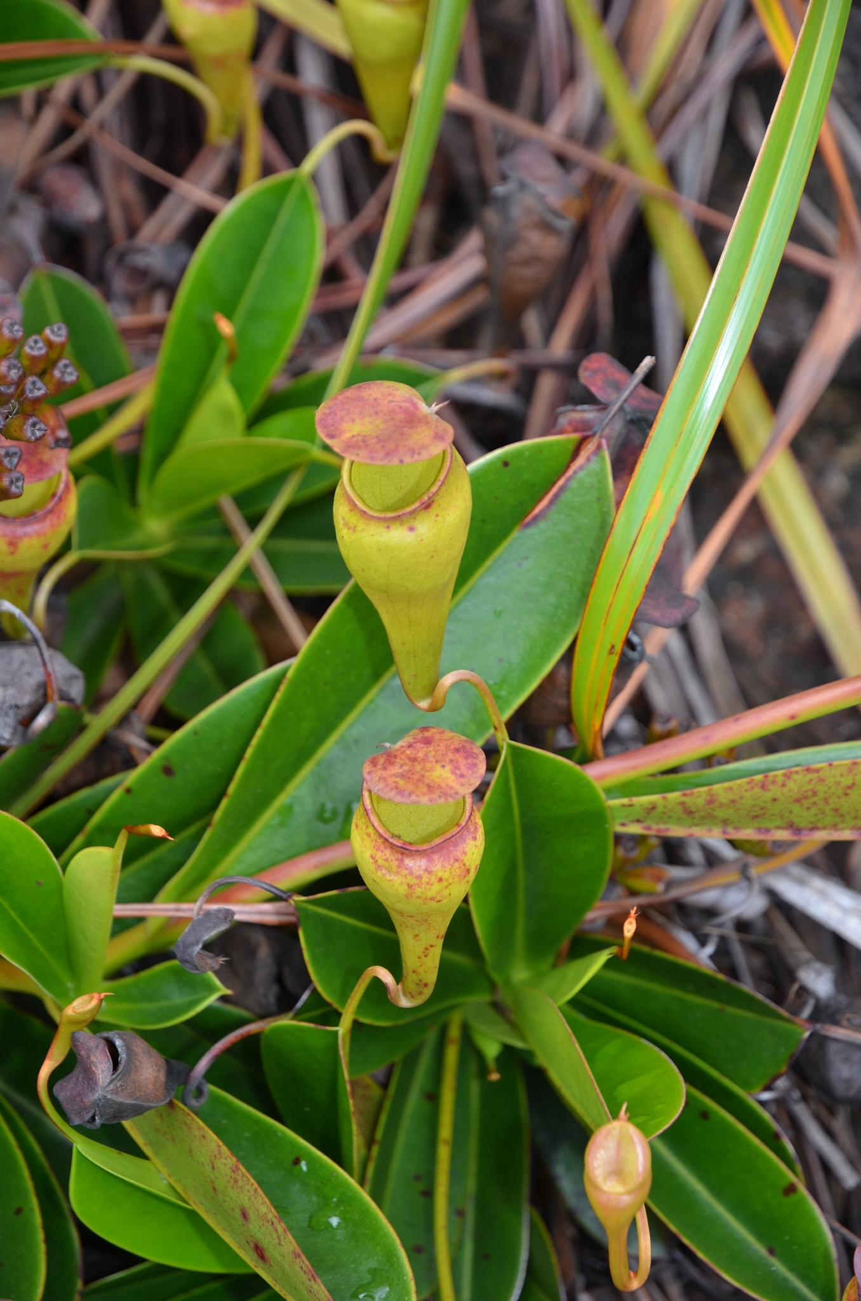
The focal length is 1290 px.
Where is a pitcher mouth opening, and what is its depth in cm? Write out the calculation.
Location: (411, 843)
Opposite edges: (368, 820), (462, 829)
Size in the image = √((462 - 368)² + (829 - 820)²) = 94 px
Actual size ≈ 2.4 cm
Depth = focal length × actual size / size in the image = 1290 × 2.4 / 94 = 32.9 cm
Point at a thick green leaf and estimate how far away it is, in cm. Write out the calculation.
Location: (366, 681)
Opposite edges: (174, 896), (607, 470)
Size in the image = √((607 - 174)² + (896 - 470)²) = 607 px
Actual size ≈ 20.1 cm
Depth = focal length × actual size / size in the image = 1290 × 20.1 / 607 = 42.7 cm
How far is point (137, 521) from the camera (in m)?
0.558
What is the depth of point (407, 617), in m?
0.360
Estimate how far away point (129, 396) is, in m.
0.586
